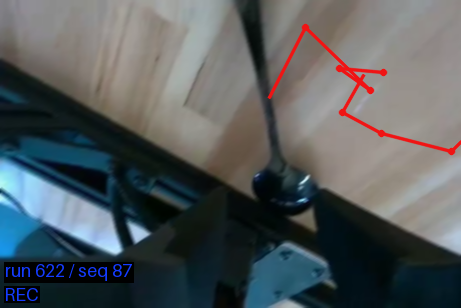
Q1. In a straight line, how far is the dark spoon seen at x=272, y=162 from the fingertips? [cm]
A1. 8.1 cm

